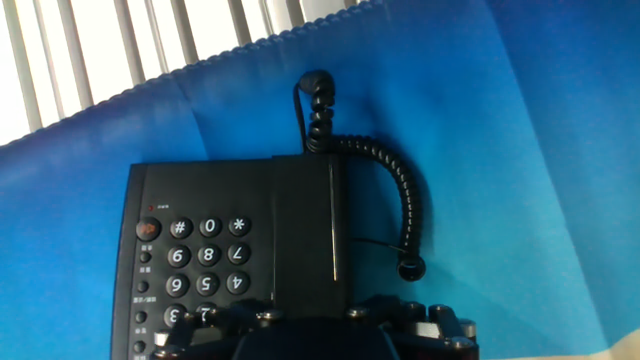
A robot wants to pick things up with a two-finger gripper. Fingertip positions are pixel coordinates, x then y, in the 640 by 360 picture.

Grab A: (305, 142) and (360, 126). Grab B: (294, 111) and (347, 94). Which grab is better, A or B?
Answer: B

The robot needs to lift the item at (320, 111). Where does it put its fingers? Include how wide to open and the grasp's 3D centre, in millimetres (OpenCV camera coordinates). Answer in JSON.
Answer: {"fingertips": [[291, 110], [352, 100]], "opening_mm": 41, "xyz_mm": [-1, -46, 297]}

